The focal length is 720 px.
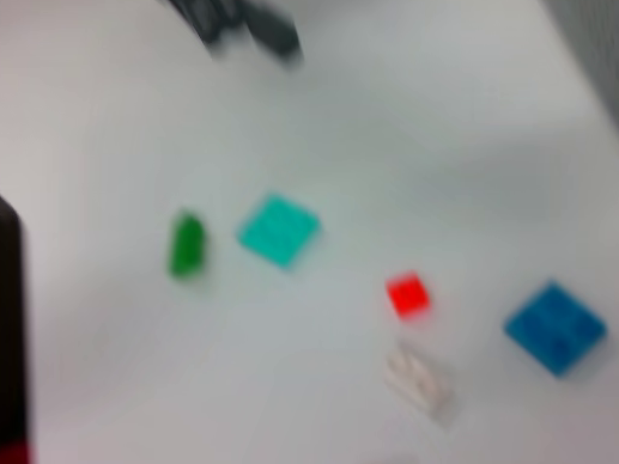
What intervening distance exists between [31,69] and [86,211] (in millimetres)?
122

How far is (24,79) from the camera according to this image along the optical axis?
450mm

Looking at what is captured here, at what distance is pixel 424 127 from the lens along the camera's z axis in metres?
0.39

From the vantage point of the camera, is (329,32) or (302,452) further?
(329,32)

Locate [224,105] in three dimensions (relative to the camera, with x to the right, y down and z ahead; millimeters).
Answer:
(-49, -72, 414)

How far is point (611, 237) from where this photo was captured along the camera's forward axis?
337 millimetres

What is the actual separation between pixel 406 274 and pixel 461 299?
0.092 ft

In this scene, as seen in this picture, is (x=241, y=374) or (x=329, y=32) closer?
(x=241, y=374)

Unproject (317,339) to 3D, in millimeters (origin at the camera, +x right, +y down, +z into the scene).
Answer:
(4, 49, 333)

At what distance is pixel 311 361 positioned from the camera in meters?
0.33

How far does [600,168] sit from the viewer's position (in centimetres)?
35.6

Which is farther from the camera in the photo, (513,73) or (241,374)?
(513,73)

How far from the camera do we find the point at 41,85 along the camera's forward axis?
445 millimetres

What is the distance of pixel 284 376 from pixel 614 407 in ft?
0.46

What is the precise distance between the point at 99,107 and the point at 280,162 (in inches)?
4.75

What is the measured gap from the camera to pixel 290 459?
30.8 cm

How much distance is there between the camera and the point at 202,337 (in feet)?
1.12
